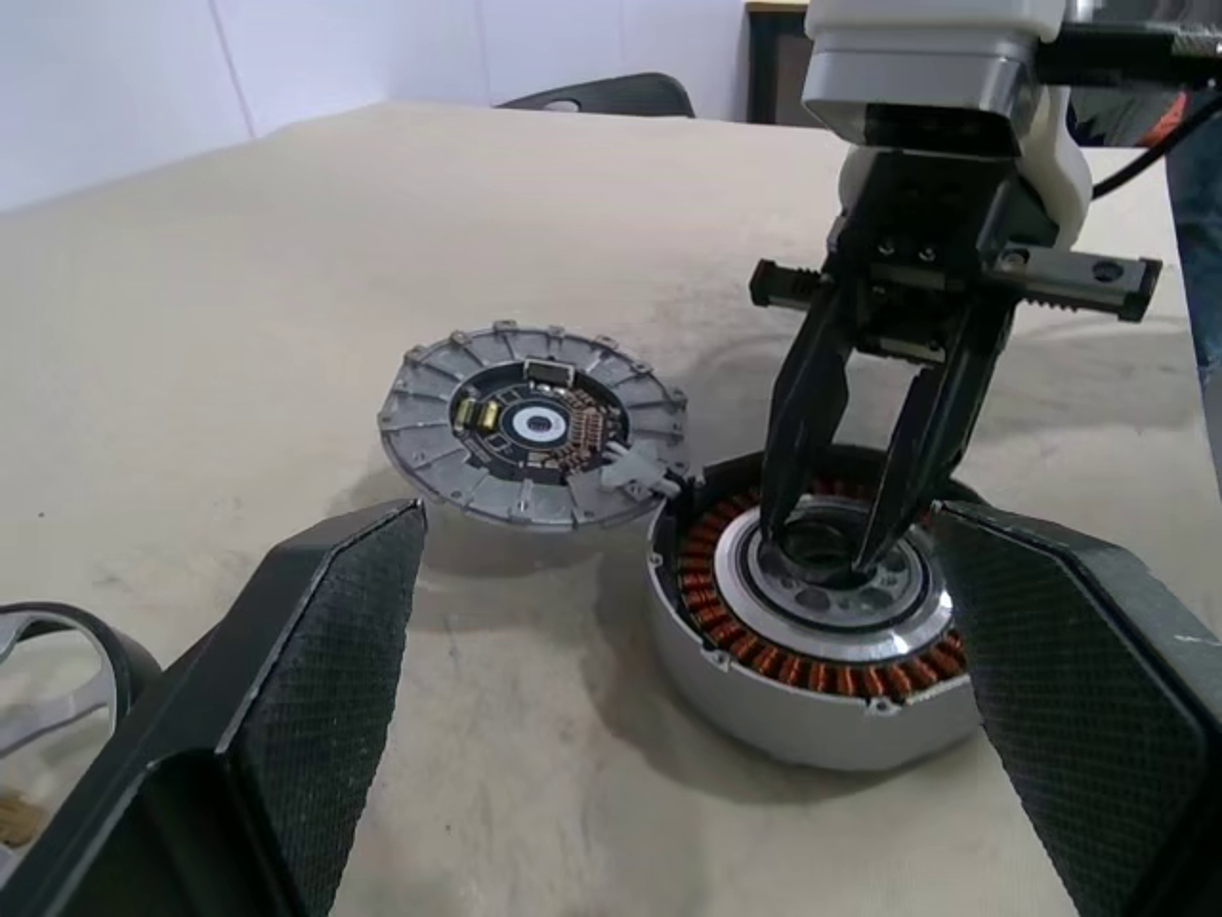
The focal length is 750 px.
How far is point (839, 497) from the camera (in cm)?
20.4
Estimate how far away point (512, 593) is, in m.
0.21
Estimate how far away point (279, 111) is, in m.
0.75
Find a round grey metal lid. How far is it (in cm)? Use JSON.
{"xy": [531, 428], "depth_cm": 20.8}
